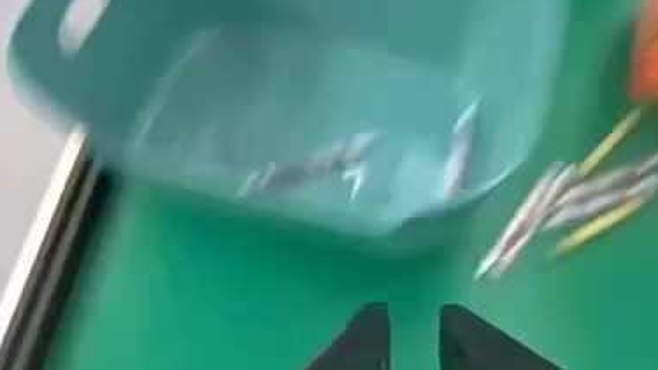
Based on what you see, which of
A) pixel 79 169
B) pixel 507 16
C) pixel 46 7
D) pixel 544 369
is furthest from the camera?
pixel 79 169

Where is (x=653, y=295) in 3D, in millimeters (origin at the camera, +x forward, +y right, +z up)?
(346, 208, -70)

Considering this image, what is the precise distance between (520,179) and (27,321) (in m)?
0.329

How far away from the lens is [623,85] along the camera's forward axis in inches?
16.73

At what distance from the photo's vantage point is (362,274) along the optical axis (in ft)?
1.191

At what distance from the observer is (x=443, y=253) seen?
1.202ft

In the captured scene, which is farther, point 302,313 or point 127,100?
point 127,100

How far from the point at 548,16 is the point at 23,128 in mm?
1499

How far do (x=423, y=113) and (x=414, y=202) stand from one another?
0.239 feet

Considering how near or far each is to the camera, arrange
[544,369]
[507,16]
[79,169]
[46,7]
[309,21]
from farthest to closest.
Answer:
[309,21] > [79,169] > [507,16] > [46,7] > [544,369]

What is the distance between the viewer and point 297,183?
1.286 ft

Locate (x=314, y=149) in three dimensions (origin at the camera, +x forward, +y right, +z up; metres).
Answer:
(0.405, -0.009, 0.024)

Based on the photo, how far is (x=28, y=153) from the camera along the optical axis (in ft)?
4.832

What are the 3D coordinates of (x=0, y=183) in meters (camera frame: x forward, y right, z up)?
(1.434, -0.797, 0.001)

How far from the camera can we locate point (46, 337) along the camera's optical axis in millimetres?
348

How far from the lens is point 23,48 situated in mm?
313

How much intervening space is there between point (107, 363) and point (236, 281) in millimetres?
90

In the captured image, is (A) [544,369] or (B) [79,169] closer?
(A) [544,369]

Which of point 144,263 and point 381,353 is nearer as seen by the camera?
point 381,353

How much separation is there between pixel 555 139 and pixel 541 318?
135 millimetres

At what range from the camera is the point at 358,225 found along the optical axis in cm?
30.6

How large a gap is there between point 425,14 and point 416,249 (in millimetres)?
165

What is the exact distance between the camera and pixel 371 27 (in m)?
0.426
